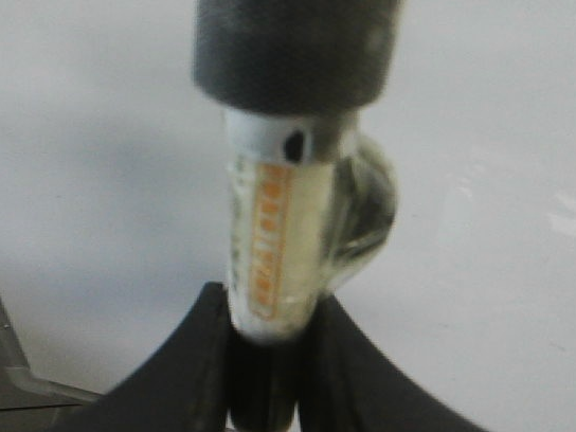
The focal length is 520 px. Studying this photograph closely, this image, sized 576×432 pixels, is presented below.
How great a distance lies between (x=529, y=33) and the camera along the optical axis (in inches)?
6.28

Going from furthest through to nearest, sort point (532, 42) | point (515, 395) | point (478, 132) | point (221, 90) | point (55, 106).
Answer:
point (515, 395)
point (55, 106)
point (478, 132)
point (532, 42)
point (221, 90)

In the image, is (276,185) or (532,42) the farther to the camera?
(532,42)

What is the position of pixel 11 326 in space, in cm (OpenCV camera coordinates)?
(-17.6, 7.0, 32.8)

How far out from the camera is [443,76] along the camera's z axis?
0.566ft

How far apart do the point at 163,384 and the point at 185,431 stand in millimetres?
14

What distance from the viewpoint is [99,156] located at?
0.727 ft

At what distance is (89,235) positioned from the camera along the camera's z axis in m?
0.253

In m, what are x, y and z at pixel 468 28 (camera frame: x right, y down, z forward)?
(0.055, -0.058, 0.161)

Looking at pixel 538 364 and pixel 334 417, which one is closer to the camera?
pixel 334 417

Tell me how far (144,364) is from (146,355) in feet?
0.829

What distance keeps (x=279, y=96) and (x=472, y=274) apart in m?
0.179

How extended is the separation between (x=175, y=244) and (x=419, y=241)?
4.41 inches

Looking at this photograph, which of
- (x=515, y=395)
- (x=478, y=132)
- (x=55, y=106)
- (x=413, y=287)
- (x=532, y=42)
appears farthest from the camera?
(x=515, y=395)

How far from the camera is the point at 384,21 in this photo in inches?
2.59

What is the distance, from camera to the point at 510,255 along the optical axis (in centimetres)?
21.2

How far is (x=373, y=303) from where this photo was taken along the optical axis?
0.805 feet

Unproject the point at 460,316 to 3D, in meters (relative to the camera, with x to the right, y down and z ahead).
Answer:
(0.077, 0.045, 0.239)

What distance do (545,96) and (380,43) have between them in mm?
126

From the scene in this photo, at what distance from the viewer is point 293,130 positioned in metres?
0.070

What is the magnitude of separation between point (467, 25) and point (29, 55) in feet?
0.518

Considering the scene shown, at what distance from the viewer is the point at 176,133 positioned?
0.207m

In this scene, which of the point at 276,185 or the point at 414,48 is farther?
the point at 414,48
